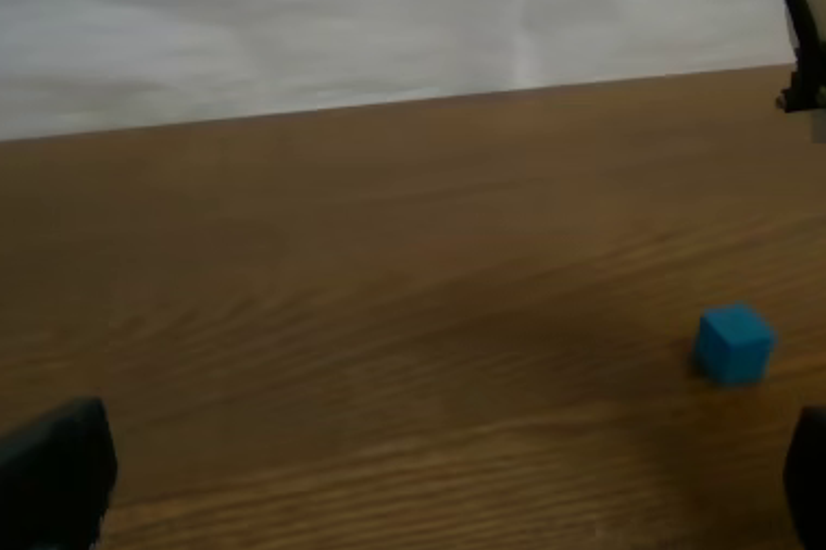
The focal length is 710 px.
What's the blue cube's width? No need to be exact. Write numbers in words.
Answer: four centimetres
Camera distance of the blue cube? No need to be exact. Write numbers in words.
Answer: thirty-four centimetres
